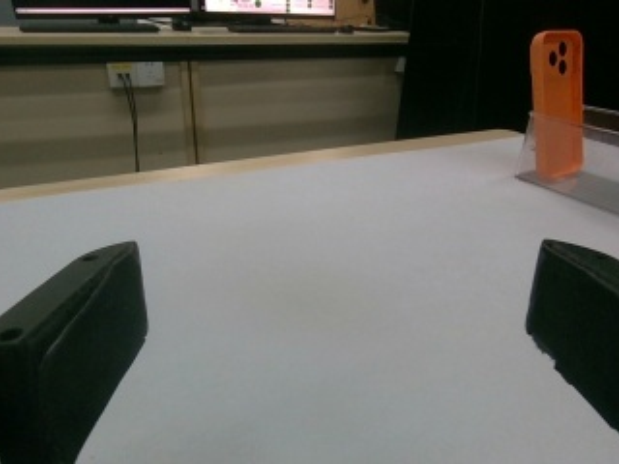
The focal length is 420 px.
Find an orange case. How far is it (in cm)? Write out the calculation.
Position in the image: (558, 53)
Endpoints: (555, 31), (558, 176)
Span in pixels = √((558 - 555)² + (176 - 31)²) = 145 px
Physical span ≈ 14.9 cm
Depth = focal length × physical span / span in pixels = 420 × 14.9 / 145 = 43.2 cm
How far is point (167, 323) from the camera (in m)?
0.239
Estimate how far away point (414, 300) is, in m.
0.264
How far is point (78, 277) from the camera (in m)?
0.076
